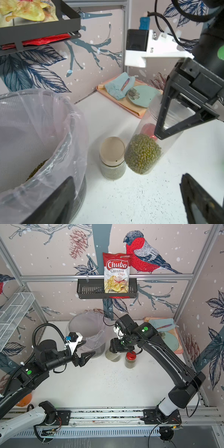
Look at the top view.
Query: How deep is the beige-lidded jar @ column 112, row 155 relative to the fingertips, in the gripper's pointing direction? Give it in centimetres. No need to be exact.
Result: Approximately 20 centimetres.
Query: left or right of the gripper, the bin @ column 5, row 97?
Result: The bin @ column 5, row 97? left.
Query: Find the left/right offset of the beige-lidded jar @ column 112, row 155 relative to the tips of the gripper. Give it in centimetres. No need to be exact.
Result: My estimate is 4 centimetres left.
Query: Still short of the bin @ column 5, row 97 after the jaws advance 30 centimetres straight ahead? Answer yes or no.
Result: No.
